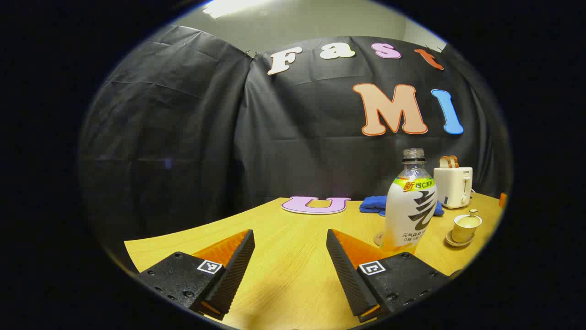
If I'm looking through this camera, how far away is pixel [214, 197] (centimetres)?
72.5 centimetres
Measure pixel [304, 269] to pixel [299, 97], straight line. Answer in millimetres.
927 millimetres
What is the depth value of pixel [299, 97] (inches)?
32.0 inches
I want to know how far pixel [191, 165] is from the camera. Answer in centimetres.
61.4 centimetres
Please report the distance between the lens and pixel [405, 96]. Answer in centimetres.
52.6 centimetres
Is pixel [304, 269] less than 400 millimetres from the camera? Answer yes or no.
yes
